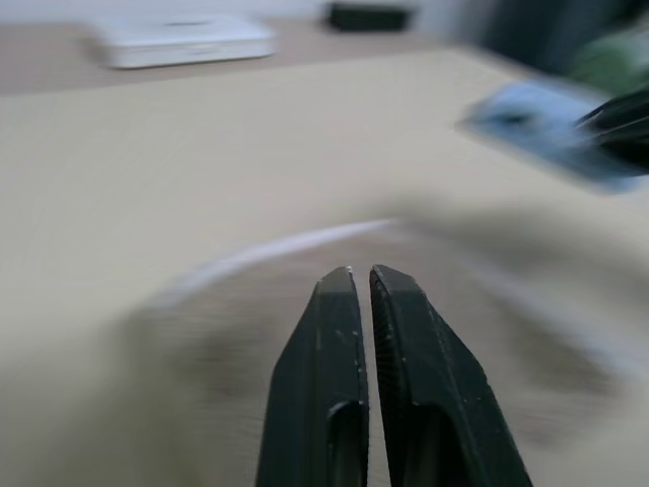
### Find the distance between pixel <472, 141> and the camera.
40.1cm

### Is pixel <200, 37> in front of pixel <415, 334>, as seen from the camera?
no

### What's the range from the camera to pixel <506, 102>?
41.2cm

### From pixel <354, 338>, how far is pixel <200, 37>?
48.4cm

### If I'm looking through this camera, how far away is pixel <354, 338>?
6.8cm

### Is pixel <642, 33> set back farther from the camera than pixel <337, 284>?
yes

